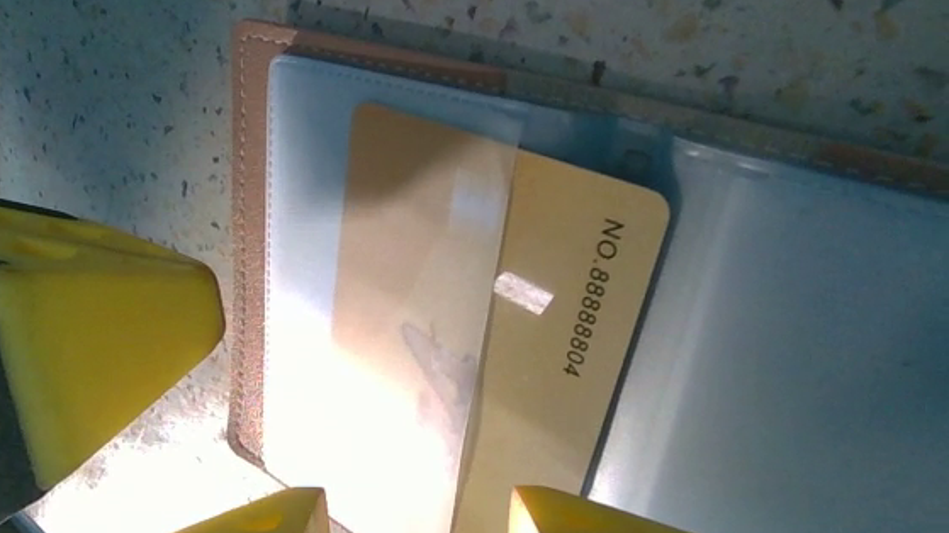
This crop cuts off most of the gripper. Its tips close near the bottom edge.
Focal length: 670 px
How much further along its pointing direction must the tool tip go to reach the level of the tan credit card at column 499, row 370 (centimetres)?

2.6 cm along the approach axis.

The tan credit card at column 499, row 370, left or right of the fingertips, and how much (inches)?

For the tan credit card at column 499, row 370: 0.6 in to the right.

